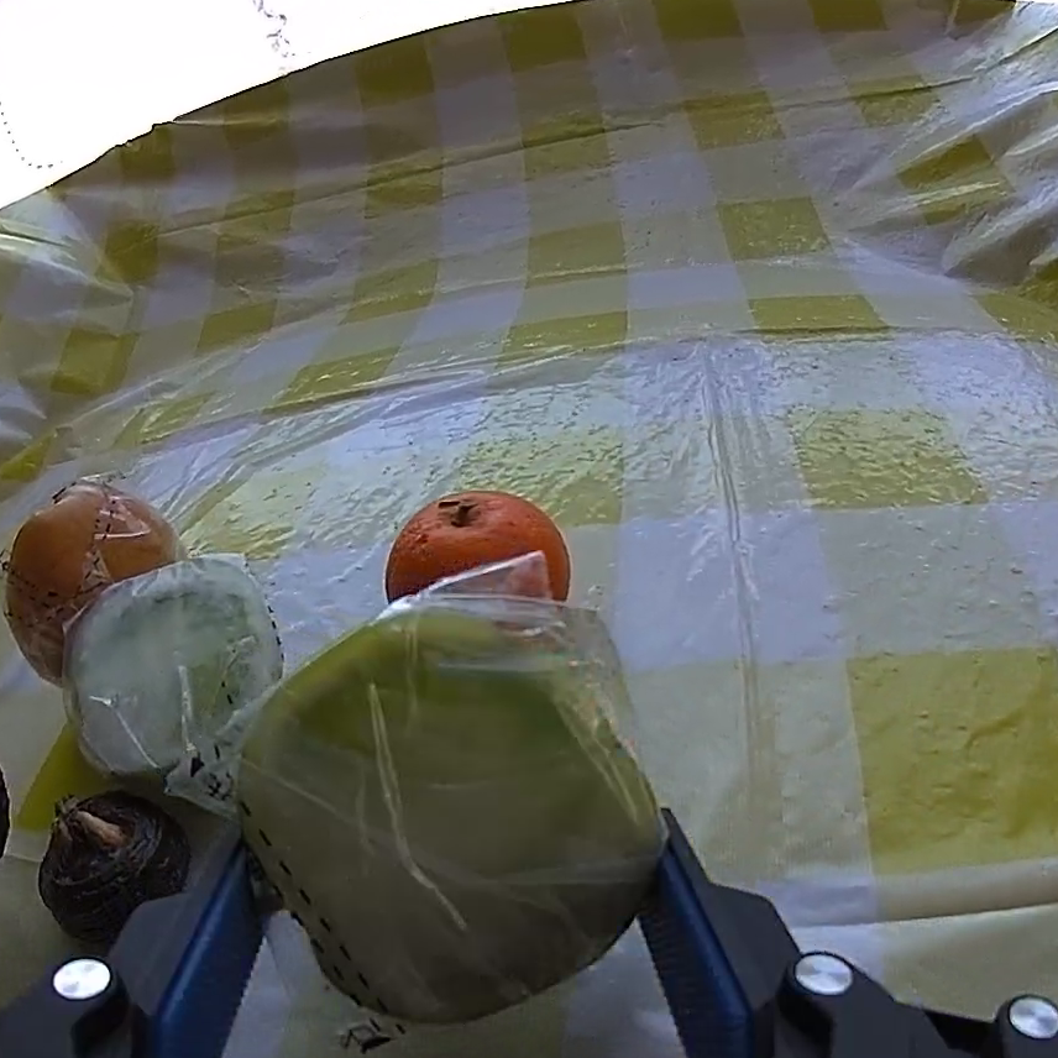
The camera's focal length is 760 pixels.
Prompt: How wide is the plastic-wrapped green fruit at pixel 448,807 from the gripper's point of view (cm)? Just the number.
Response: 5.3

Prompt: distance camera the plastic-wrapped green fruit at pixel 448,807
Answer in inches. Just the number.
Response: 3.9

